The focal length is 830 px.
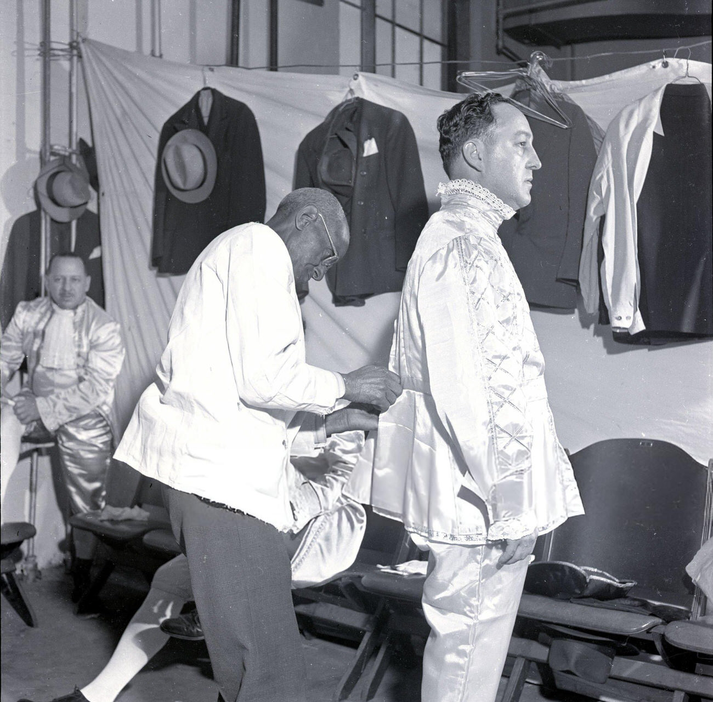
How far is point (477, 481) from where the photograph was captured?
71.1 inches

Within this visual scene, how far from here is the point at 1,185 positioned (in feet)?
8.96

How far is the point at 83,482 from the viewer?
304 cm

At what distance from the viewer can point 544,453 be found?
1.94 m

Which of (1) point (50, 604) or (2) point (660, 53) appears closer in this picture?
(2) point (660, 53)

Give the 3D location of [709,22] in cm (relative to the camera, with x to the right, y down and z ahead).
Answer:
(98, -91, 230)

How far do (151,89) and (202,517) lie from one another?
1752 millimetres

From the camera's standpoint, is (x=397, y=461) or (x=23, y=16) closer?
(x=397, y=461)

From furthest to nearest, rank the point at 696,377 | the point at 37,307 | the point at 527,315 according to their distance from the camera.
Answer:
the point at 37,307 > the point at 696,377 > the point at 527,315

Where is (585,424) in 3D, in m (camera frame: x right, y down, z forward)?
(0.67, 0.22, 2.44)

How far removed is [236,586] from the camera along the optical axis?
5.95 ft

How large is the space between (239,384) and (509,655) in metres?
1.34

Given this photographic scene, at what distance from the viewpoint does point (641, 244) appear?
242 cm

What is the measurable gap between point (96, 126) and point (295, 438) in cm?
147

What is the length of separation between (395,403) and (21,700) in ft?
5.13

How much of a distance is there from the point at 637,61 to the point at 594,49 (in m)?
0.13

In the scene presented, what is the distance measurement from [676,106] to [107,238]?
1.95 meters

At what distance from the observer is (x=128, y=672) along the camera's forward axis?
257 centimetres

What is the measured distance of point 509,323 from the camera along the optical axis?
1.88m

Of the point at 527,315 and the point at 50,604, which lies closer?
the point at 527,315

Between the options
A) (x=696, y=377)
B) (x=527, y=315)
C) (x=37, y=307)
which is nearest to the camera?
(x=527, y=315)

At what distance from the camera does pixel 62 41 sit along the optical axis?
2760mm

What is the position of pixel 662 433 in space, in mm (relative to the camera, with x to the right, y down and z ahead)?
(870, 234, 2357)
